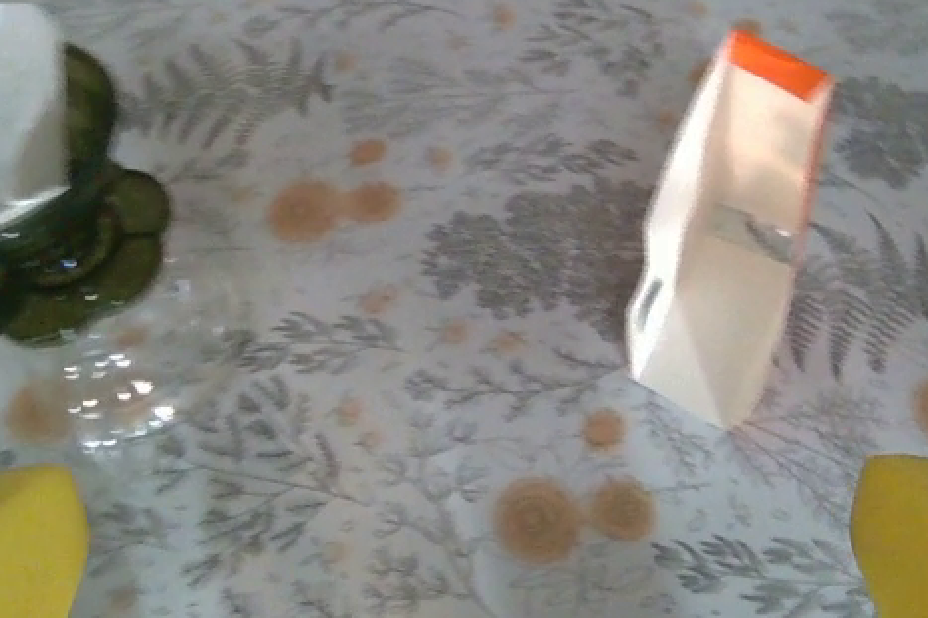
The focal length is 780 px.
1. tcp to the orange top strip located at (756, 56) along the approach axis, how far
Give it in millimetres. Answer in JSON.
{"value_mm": 277}
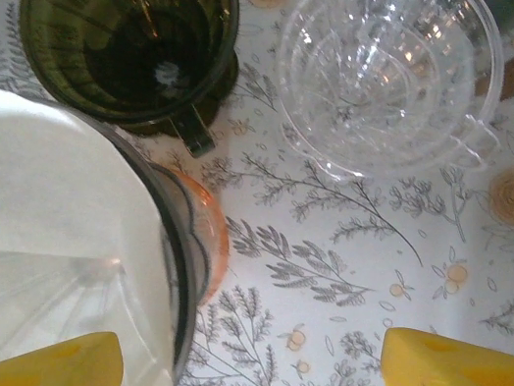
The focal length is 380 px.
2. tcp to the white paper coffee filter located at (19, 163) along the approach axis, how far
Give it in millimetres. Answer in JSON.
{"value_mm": 32}
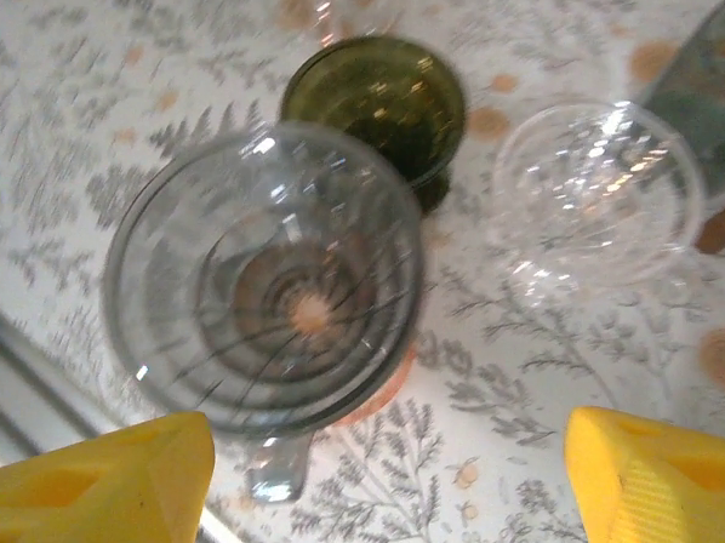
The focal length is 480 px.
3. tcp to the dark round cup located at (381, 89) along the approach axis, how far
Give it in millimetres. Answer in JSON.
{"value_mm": 245}
